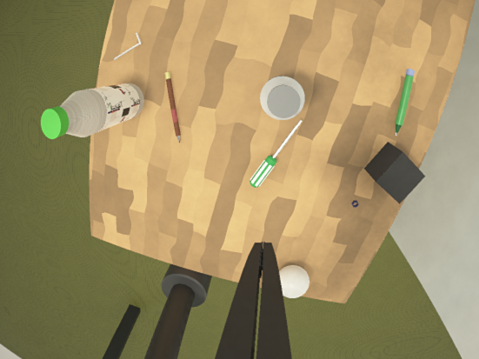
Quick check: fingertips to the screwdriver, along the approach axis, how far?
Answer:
20.4 cm
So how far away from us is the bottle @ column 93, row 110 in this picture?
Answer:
24.1 cm
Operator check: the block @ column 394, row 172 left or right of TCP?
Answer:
Right
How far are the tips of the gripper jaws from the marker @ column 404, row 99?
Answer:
29.6 cm
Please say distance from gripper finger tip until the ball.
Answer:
25.9 cm
